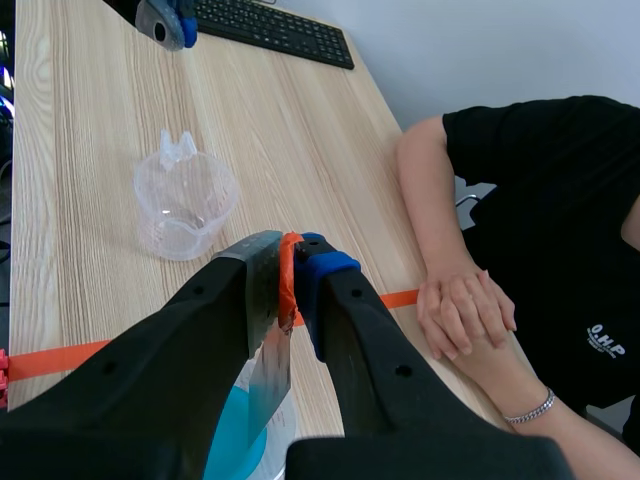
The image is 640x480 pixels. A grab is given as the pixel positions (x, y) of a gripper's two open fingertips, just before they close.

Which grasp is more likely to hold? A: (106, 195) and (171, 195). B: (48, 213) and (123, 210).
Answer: A

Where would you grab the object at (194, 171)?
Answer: [[111, 193], [162, 206]]

